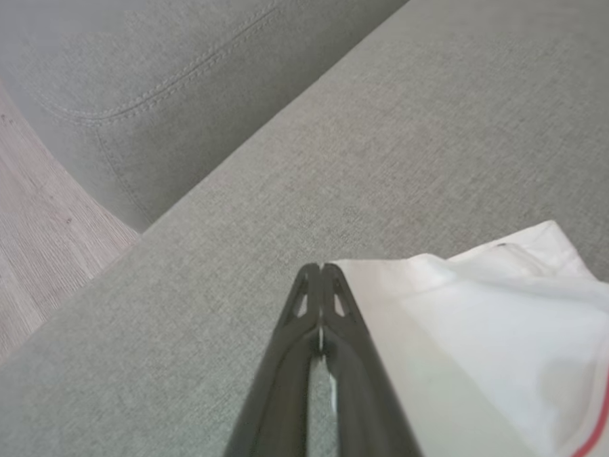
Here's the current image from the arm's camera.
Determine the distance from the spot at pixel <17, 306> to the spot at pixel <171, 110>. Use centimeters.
About 55.1 cm, straight-line.
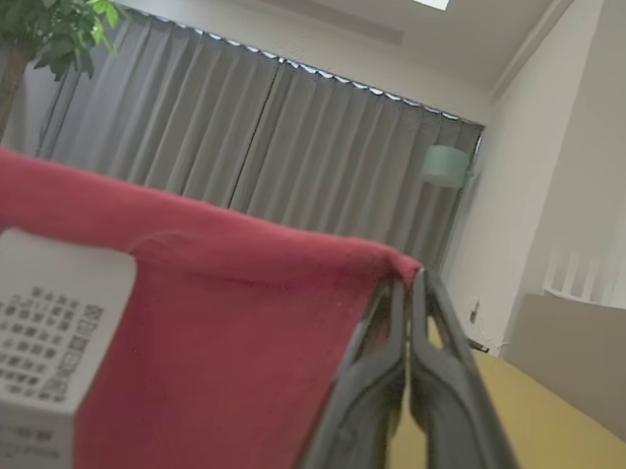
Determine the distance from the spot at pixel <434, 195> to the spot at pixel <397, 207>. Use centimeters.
About 28.3 cm, straight-line.
